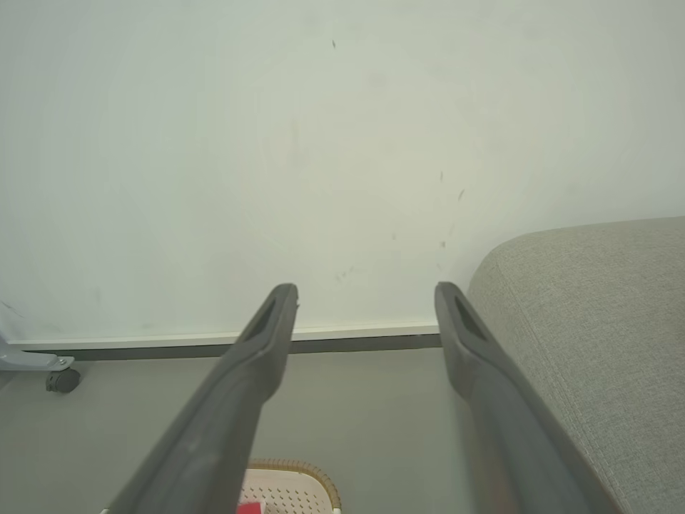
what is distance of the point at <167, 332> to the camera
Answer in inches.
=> Roughly 32.3 in.
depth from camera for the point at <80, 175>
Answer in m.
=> Estimated at 0.671 m.
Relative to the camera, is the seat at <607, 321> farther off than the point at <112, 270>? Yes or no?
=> no
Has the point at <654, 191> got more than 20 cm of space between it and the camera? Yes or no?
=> yes
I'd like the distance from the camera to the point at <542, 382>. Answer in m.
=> Approximately 0.274 m.
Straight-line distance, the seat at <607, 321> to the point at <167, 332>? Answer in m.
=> Around 0.844 m.
